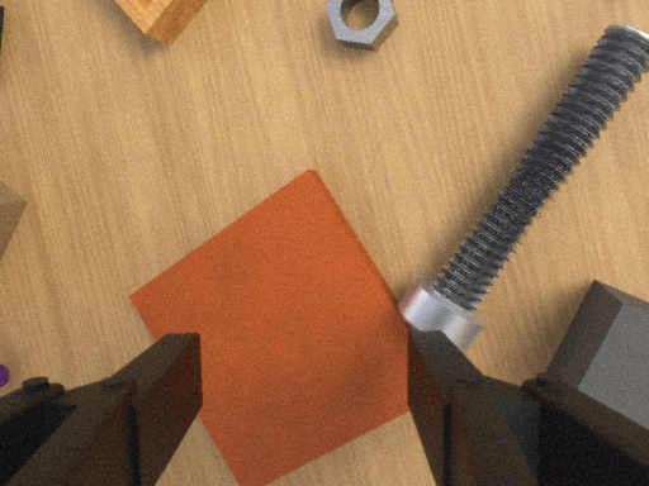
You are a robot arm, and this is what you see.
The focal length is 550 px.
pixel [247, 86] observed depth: 0.192 m.
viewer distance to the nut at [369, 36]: 0.169 m.
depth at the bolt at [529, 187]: 0.151 m.
